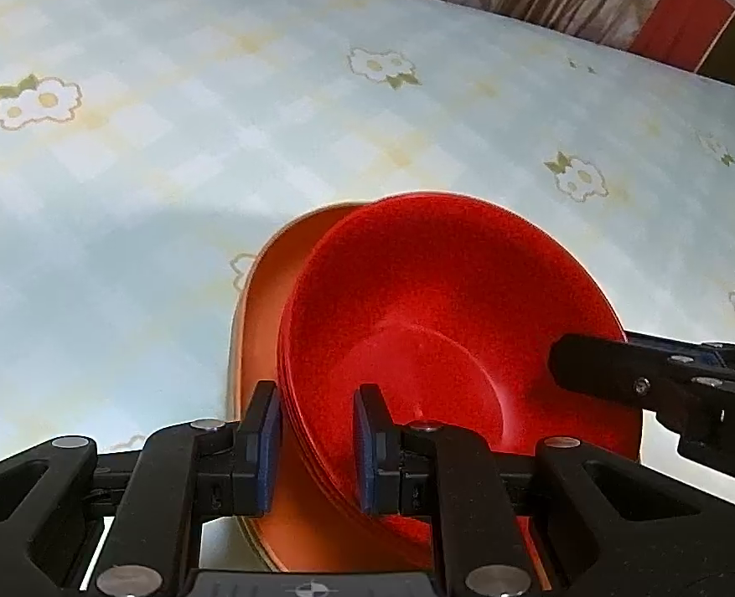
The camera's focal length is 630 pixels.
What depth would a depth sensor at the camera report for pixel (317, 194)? ~28.8 centimeters.
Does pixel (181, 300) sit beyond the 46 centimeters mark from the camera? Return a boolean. False
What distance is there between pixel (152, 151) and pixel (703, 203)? ~37.7 centimeters.
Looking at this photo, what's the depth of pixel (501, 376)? ~21.6 centimeters.
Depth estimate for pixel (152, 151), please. ~26.8 centimeters.
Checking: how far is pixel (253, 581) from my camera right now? ~6.3 centimeters.
